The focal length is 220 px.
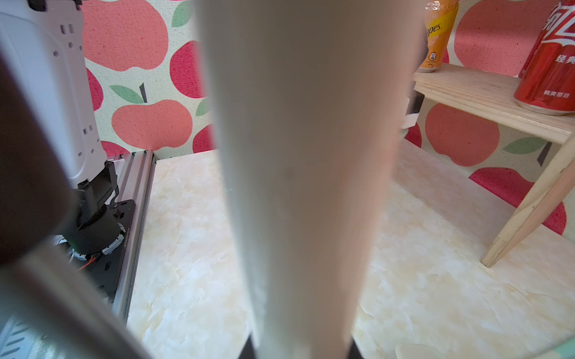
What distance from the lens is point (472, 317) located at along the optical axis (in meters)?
0.292

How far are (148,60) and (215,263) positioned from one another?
0.477m

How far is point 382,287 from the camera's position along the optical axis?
1.078 feet

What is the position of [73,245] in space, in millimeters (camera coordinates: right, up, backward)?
(-315, -91, -346)

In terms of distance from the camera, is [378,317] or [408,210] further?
[408,210]

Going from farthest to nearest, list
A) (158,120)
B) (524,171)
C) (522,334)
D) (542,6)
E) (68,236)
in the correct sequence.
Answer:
(158,120) → (524,171) → (542,6) → (68,236) → (522,334)

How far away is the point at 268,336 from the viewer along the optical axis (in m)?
0.069

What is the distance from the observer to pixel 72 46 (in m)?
0.225

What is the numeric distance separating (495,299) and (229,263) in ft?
1.297

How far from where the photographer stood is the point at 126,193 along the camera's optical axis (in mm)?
512

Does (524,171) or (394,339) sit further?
(524,171)

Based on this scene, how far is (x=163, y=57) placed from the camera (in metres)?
0.548

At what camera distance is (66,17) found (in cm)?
20.8

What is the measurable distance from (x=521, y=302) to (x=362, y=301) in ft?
0.734

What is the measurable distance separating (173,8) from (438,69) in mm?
585

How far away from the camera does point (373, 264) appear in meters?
0.358

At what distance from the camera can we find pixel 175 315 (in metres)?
0.310

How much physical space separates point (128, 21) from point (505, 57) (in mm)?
800

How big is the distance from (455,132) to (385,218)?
0.330 m

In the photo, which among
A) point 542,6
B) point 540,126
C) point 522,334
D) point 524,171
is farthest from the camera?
point 524,171

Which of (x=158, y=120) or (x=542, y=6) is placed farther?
(x=158, y=120)

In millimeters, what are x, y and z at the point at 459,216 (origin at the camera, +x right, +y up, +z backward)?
(343, -69, -432)

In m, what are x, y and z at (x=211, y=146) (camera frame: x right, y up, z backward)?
(-0.234, 0.097, -0.702)
